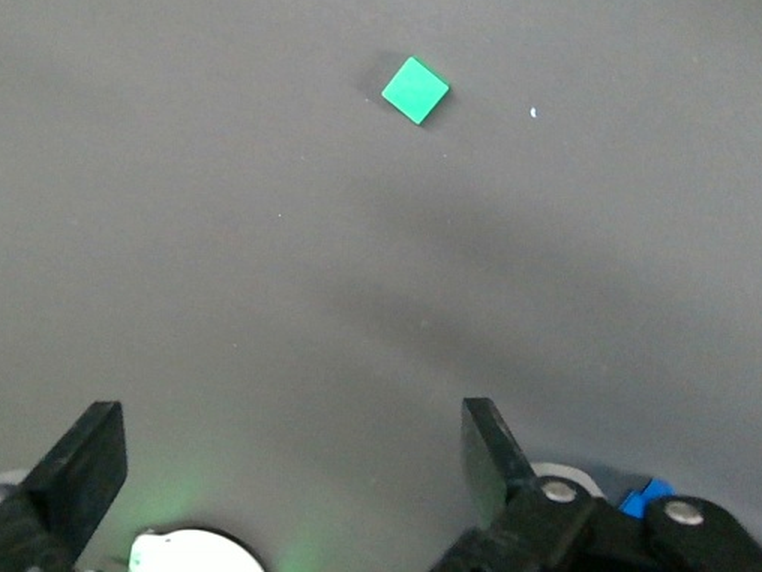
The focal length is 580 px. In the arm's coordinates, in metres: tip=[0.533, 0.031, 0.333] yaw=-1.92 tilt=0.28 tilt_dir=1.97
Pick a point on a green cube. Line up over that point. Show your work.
Green cube: at (414, 90)
Spot straight below the gripper: (403, 182)
Error right in the image ≈ 0.009 m
Error up in the image ≈ 0.075 m
Image right, in the arm's axes = (cos(yaw), sin(yaw)) = (cos(-1.92), sin(-1.92)) = (-0.342, -0.940)
Image up, in the arm's axes = (-sin(yaw), cos(yaw)) = (0.940, -0.342)
Move = error right * image right + error up * image up = 0.009 * (-0.342, -0.940) + 0.075 * (0.940, -0.342) = (0.067, -0.034) m
New position = tip + move = (0.533, 0.031) + (0.067, -0.034) = (0.600, -0.003) m
Length of the move = sqrt(0.067^2 + (-0.034)^2) = 0.075 m
Lined up before moving (within 0.02 m)? 0.075 >= 0.02, so no
